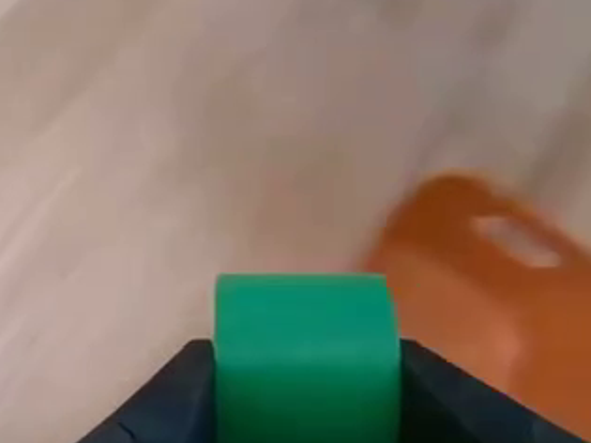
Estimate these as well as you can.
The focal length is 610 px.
Operator: Work out how far the green cube at [306, 378] is from the camera's viewpoint.
Robot: 9.2cm
Operator: How far off is the green cube at [306, 378] from the spot at pixel [272, 186]?
Robot: 18.5cm
Operator: At what distance from the camera does the spot at pixel [310, 188] appear?
Robot: 27.8cm
